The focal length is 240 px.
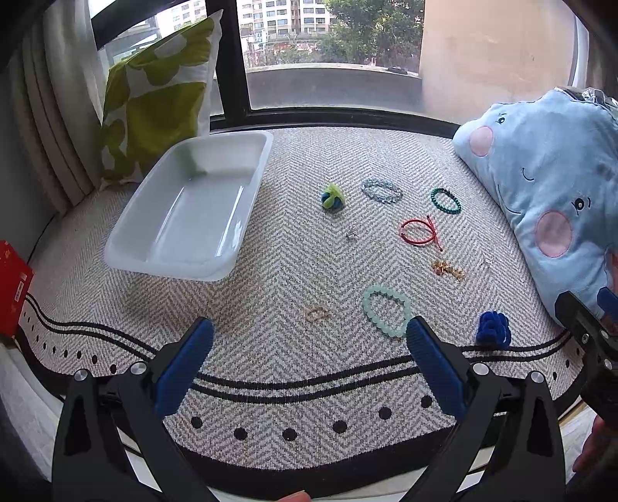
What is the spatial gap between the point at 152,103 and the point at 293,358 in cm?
52.8

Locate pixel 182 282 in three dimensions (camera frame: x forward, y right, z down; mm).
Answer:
(284, -168, 42)

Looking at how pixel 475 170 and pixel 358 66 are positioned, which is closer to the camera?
pixel 475 170

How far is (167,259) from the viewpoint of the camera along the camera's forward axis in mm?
304

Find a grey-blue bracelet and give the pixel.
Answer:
(382, 189)

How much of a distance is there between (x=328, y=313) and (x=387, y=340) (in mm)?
72

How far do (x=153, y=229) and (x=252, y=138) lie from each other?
22.4 centimetres

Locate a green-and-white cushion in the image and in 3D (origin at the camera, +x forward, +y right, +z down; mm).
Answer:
(154,96), at (334, -318, -320)

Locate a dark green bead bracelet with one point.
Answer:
[445,201]

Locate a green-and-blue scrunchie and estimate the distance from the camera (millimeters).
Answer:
(333, 195), 337 millimeters

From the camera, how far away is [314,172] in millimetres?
411

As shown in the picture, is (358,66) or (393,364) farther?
(358,66)

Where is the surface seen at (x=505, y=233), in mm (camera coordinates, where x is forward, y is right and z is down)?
(316, 351, -32)

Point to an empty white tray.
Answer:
(247, 181)

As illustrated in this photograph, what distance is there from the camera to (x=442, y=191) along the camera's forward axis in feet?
1.23

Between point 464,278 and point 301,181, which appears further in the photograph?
point 301,181

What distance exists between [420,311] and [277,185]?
294 millimetres

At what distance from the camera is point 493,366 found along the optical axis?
0.20 metres

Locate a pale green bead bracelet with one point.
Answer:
[386, 311]

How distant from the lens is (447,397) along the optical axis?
0.205ft

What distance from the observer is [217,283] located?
283mm

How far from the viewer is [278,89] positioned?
51.3 cm

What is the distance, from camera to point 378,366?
0.712 ft
